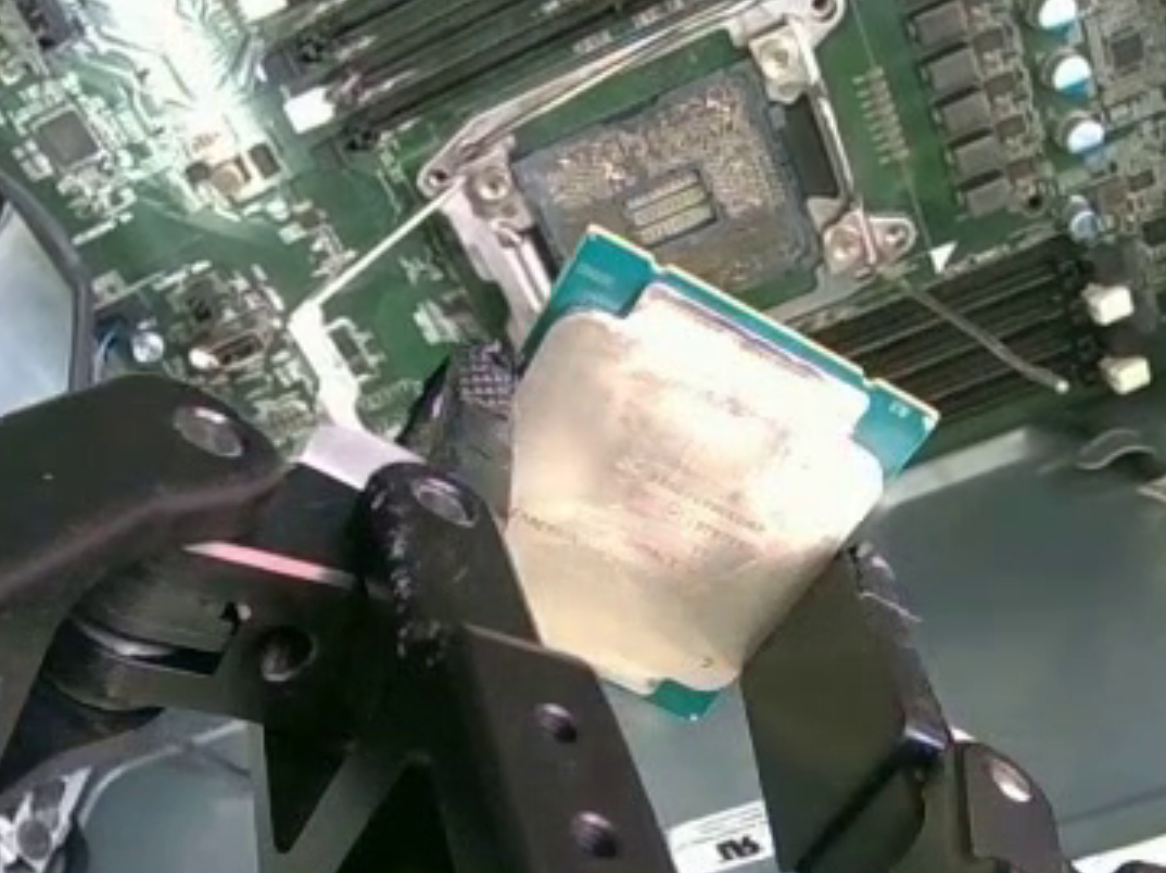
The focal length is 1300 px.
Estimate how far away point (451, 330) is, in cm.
32.4
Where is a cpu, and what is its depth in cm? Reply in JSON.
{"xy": [695, 483], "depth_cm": 14.2}
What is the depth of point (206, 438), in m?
0.10
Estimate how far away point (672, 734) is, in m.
0.31
